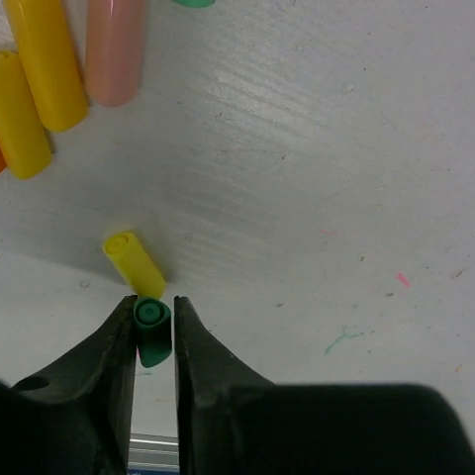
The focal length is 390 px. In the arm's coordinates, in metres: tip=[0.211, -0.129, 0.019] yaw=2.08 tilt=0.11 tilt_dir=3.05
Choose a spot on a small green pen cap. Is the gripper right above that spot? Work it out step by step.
Small green pen cap: at (151, 316)
Where the gripper would land: (162, 304)
Error right in the image ≈ -0.003 m
Error up in the image ≈ 0.012 m (as if seen from straight overhead; perspective puts the point's pixel below the landing spot)
Image right, in the arm's axes = (cos(yaw), sin(yaw)) = (cos(2.08), sin(2.08)) = (-0.487, 0.873)
Image up, in the arm's axes = (-sin(yaw), cos(yaw)) = (-0.873, -0.487)
Move = error right × image right + error up × image up = -0.003 × (-0.487, 0.873) + 0.012 × (-0.873, -0.487) = (-0.009, -0.008) m
New position = tip + move = (0.211, -0.129) + (-0.009, -0.008) = (0.202, -0.137) m
Distance to move = √((-0.009)² + (-0.008)²) = 0.012 m
Lined up (within 0.02 m)? 0.012 < 0.02, so yes
